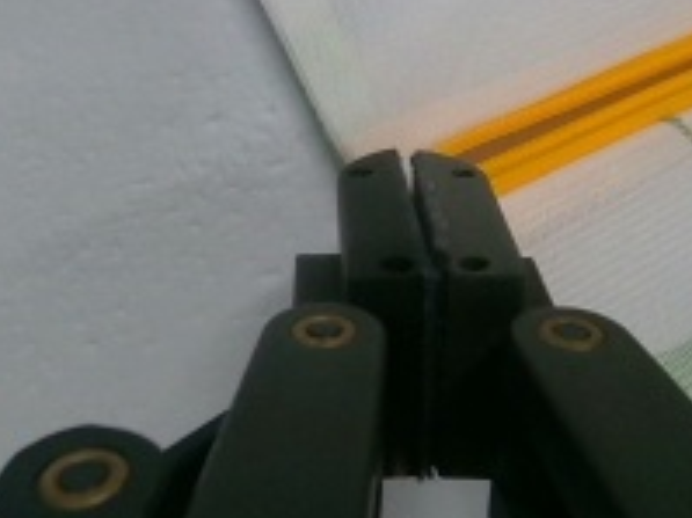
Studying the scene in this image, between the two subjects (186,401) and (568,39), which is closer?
(186,401)

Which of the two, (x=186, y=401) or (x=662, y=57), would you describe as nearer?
(x=186, y=401)

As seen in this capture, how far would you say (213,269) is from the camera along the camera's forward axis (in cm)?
12.1

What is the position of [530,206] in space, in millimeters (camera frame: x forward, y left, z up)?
(130, -32, 9)

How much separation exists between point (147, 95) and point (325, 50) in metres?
0.031

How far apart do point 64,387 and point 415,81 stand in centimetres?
7.7

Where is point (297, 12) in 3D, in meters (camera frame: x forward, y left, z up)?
(0.131, 0.008, 0.043)

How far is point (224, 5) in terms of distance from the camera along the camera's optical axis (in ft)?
0.423

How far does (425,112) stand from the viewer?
130mm

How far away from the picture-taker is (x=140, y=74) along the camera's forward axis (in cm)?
12.4

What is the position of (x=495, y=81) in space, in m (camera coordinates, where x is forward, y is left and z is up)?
(0.137, -0.027, 0.033)

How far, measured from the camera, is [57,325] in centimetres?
11.5

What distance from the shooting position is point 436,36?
0.451 ft

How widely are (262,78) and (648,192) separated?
72 millimetres

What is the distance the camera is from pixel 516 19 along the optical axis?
0.141 m

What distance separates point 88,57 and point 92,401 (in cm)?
5.5

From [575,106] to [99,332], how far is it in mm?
93

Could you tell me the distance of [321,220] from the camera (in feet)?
0.409

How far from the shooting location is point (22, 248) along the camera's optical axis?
4.54 inches

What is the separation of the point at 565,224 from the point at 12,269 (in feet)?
0.296

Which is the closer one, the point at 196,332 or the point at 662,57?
the point at 196,332
